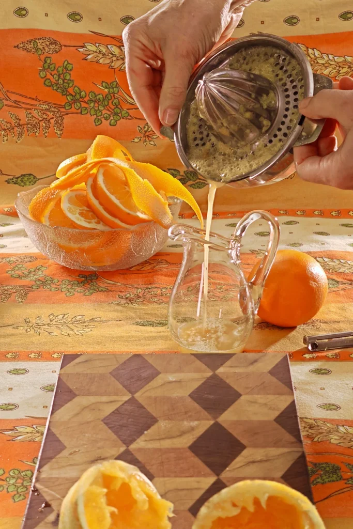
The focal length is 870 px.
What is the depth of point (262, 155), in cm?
82.4
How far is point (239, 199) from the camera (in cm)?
135.0
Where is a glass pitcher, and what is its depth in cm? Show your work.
Location: (217, 288)
Edges: (198, 352), (246, 214)
Span in pixels = √((246 − 198)² + (352 − 214)²) = 146 px
Actual span ≈ 14.3 cm
Distance = focal length × actual span / span in pixels = 870 × 14.3 / 146 = 85.2 cm
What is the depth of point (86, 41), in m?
1.346
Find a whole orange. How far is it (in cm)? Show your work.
Location: (292, 289)
Edges: (278, 326), (307, 254)
Span in pixels = √((307 − 278)² + (326 − 254)²) = 78 px
Actual span ≈ 8.1 cm
Distance = focal length × actual span / span in pixels = 870 × 8.1 / 78 = 90.3 cm
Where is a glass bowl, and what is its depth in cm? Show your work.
Location: (94, 239)
Edges: (26, 232), (160, 247)
Span in pixels = √((160 − 26)² + (247 − 232)²) = 135 px
Actual span ≈ 15.9 cm
Distance = focal length × actual span / span in pixels = 870 × 15.9 / 135 = 102.5 cm
